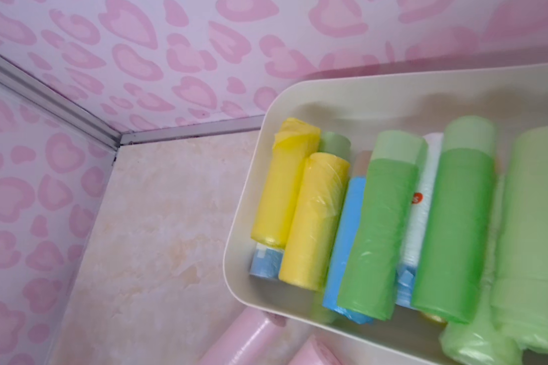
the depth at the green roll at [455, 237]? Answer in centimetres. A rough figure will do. 24 cm
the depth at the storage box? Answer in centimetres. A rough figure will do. 32 cm
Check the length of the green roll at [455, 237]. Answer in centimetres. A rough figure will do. 15 cm
